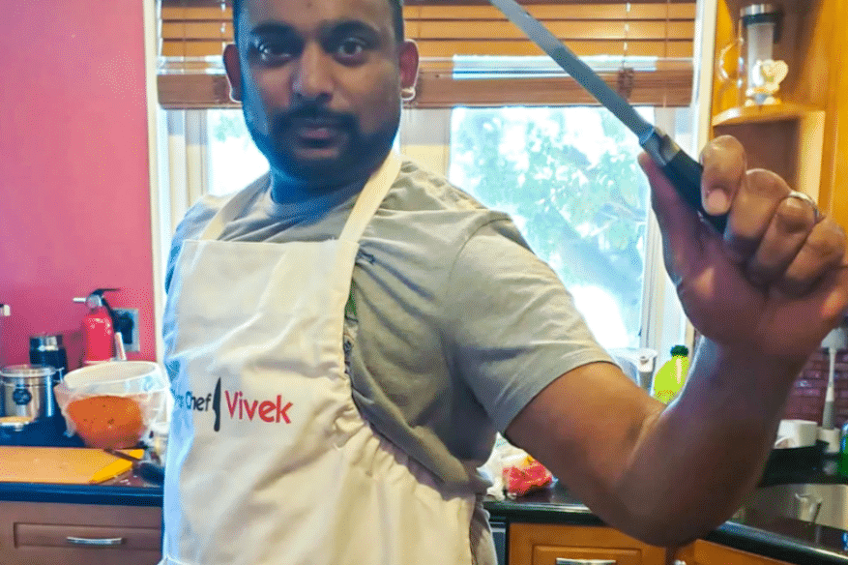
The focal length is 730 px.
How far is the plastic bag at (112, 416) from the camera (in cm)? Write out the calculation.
Edge pixels: (60, 401), (164, 398)
Real size ≈ 24.7 cm
Size in the image = √((164 - 60)² + (401 - 398)²) = 104 px
Depth = focal length · real size / size in the image = 730 · 24.7 / 104 = 173.4 cm
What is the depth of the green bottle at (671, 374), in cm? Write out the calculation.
Edge pixels: (687, 348), (657, 399)
Real size ≈ 14.4 cm
Size in the image = √((687 - 657)² + (399 - 348)²) = 59 px
Depth = focal length · real size / size in the image = 730 · 14.4 / 59 = 178.2 cm
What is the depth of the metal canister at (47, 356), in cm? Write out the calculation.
Edge pixels: (56, 334), (56, 381)
Real size ≈ 12.6 cm
Size in the image = 381 - 334 = 47 px
Depth = focal length · real size / size in the image = 730 · 12.6 / 47 = 195.7 cm
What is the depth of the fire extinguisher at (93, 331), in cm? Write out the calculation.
Edge pixels: (95, 289), (106, 361)
Real size ≈ 19.7 cm
Size in the image = √((106 - 95)² + (361 - 289)²) = 73 px
Depth = focal length · real size / size in the image = 730 · 19.7 / 73 = 197.0 cm
